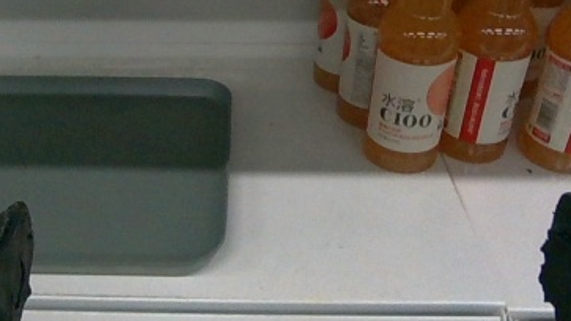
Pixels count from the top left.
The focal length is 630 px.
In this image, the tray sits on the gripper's left.
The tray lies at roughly 19.8 inches from the camera.
